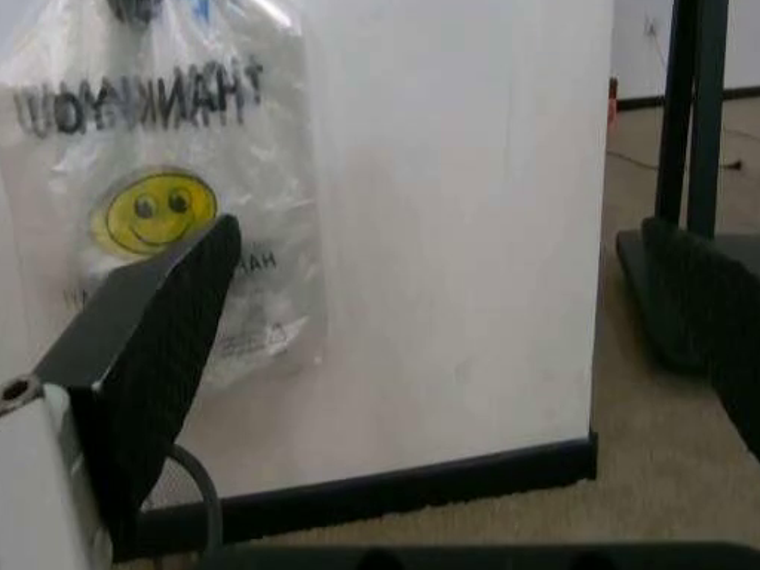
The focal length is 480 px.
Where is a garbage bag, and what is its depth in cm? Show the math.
Pixel: (164, 190)
Opposite edges: (3, 179), (311, 154)
Apparent size = sqrt((311 - 3)**2 + (179 - 154)**2) = 309 px
Real size ~ 31.4 cm
Distance = focal length * real size / apparent size = 480 * 31.4 / 309 = 48.8 cm
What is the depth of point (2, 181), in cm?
50.1
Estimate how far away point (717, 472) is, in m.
0.672
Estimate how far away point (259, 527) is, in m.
0.625
